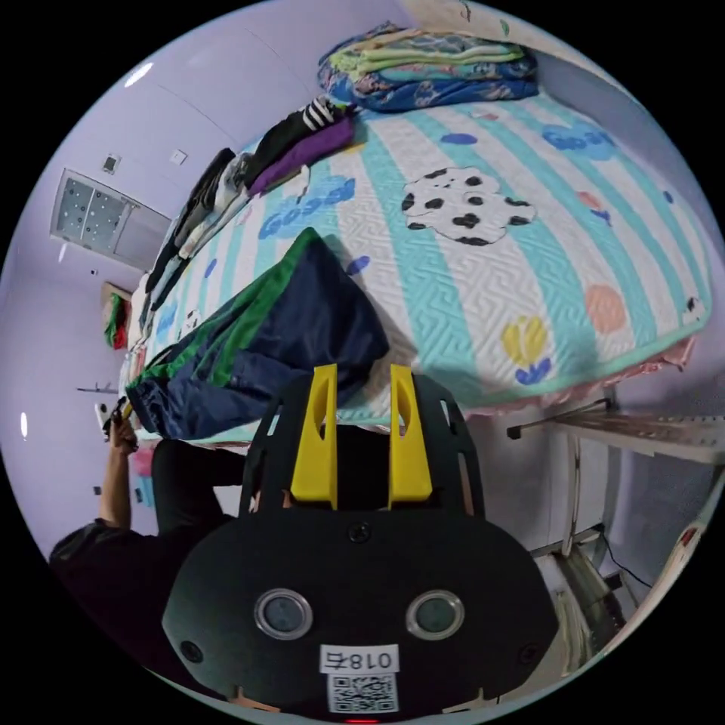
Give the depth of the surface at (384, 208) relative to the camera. About 27.1cm.
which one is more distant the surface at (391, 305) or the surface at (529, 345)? The surface at (391, 305).
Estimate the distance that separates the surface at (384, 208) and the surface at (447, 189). About 10.2cm.
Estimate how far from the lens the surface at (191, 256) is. About 54.8cm.
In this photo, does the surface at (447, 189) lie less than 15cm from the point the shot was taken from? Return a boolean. False
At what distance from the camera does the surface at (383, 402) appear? About 23.5cm.
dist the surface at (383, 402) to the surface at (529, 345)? About 16.5cm.
